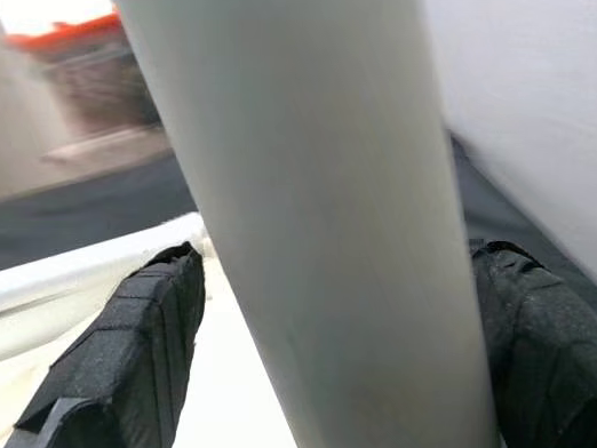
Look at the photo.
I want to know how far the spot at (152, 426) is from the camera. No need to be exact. 0.07 m.
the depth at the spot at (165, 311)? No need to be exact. 0.08 m.
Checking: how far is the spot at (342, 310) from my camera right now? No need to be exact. 0.07 m.
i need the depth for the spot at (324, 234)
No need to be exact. 0.06 m.
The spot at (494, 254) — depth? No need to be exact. 0.09 m.
